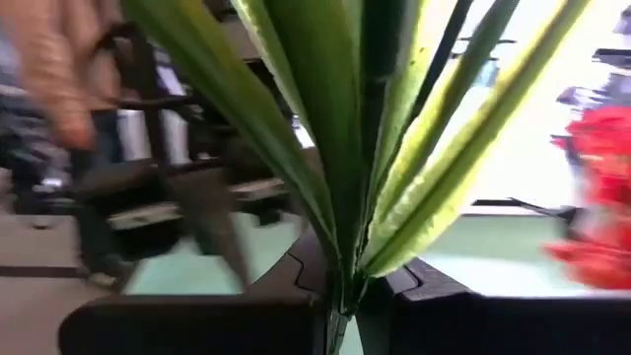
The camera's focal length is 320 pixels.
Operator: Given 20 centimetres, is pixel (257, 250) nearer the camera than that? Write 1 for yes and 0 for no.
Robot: 0
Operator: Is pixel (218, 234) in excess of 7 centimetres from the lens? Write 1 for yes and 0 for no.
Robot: 1
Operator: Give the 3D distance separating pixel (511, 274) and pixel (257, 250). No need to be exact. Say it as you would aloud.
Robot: Forty centimetres.
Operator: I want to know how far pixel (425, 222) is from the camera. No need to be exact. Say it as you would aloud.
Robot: Seven centimetres.
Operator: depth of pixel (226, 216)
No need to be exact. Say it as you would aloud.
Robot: Sixteen centimetres.
